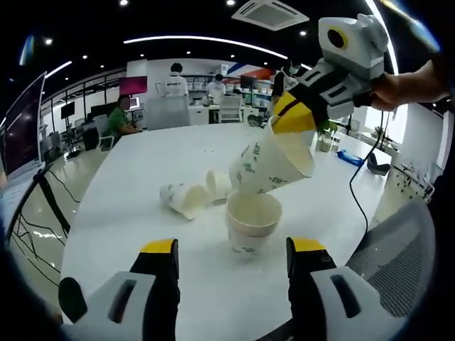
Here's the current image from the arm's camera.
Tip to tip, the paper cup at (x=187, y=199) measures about ninety-two millimetres.
